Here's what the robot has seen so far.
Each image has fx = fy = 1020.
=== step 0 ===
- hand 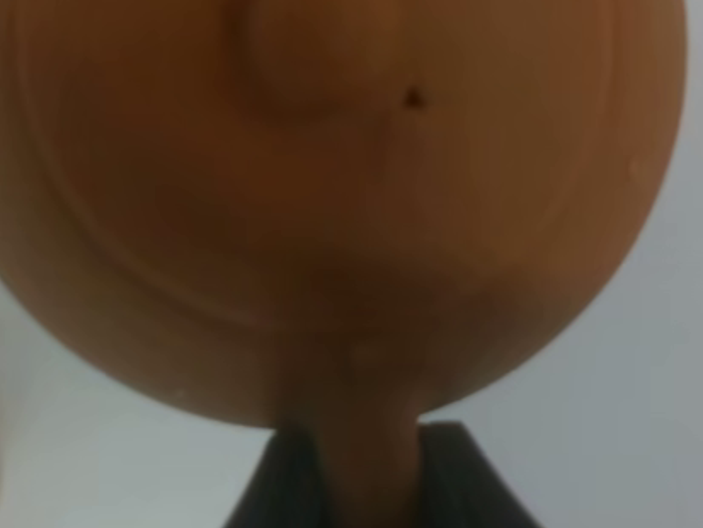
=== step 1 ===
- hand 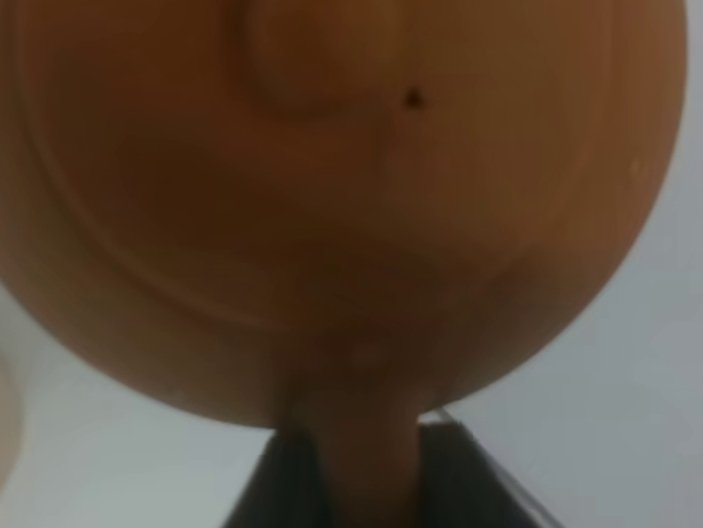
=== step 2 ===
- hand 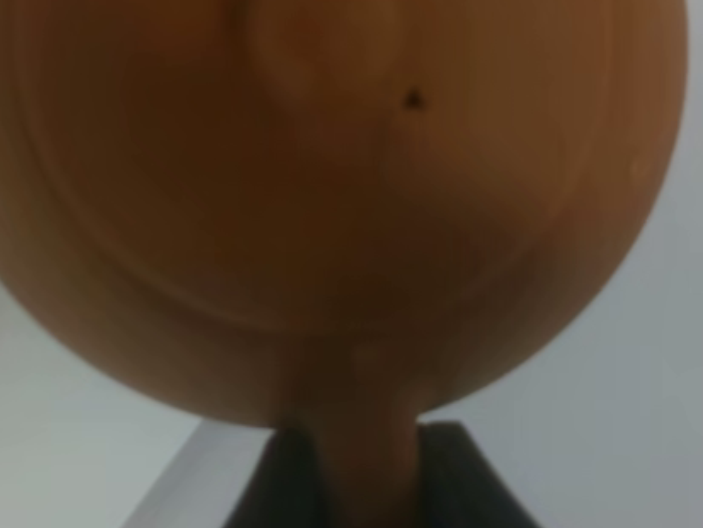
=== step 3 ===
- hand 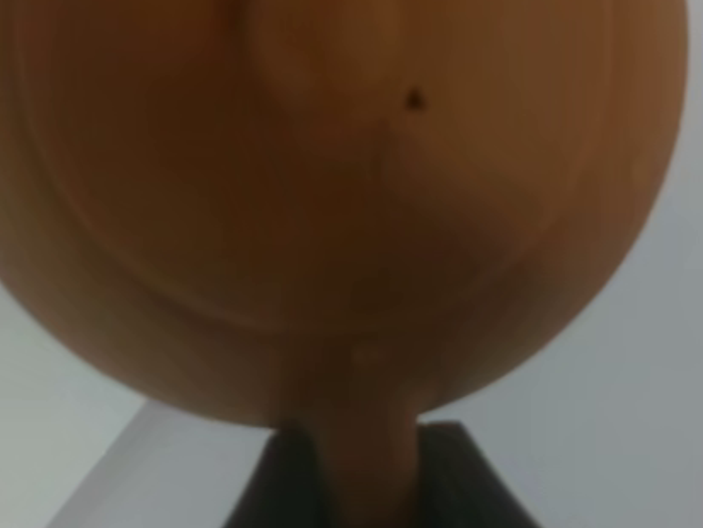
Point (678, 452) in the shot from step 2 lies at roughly 41.4 cm from the camera.
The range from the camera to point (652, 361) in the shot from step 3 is 40.8 cm.
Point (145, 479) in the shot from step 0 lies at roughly 36.3 cm from the camera.
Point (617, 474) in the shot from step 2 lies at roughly 42.2 cm from the camera.
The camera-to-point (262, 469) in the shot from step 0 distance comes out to 10.6 cm.
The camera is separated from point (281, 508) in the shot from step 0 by 9.7 cm.
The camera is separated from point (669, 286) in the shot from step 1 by 39.0 cm.
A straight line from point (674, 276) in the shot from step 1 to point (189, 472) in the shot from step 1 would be 19.7 cm long.
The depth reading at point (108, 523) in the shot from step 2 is 44.4 cm.
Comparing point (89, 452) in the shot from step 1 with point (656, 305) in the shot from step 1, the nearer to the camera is point (89, 452) in the shot from step 1.
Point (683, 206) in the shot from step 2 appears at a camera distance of 38.9 cm.
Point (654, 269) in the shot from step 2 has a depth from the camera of 39.6 cm.
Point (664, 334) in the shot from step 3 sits 40.4 cm from the camera.
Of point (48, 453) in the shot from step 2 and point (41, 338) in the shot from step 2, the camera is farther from point (48, 453) in the shot from step 2.
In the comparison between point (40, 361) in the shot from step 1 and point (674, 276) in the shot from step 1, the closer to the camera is point (40, 361) in the shot from step 1.
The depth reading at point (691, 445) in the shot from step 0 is 40.0 cm.
